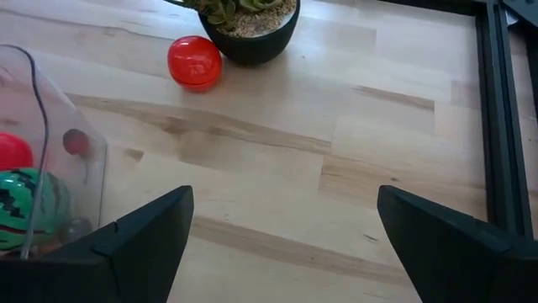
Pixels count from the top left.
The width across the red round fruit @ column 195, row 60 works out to 0.052 m.
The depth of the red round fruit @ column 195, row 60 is 0.267 m.
